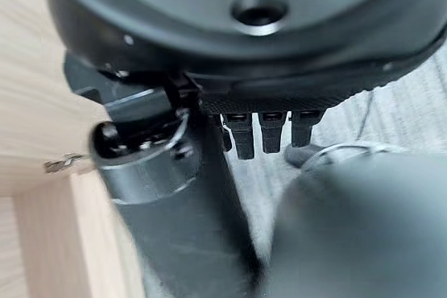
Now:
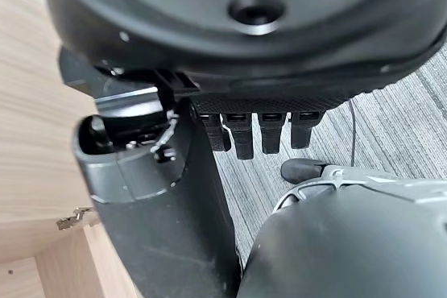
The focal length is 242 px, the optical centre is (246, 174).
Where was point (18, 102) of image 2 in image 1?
[25, 19]
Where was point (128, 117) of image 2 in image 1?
moved
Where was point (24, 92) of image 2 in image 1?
[34, 8]
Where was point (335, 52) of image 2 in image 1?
on the gripper
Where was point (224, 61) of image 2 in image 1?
on the gripper
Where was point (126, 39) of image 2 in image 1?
on the gripper
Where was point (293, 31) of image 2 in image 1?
on the gripper
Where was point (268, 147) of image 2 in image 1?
on the gripper
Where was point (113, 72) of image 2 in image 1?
on the gripper
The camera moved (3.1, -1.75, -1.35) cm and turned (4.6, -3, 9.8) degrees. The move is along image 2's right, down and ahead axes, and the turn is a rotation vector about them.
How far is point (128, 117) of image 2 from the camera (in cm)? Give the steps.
Match in image 1: it moved, so can't triangulate
Depth ≈ 6.2 cm
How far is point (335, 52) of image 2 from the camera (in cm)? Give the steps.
Match in image 1: it moves with the camera, so can't triangulate
Depth ≈ 4.8 cm
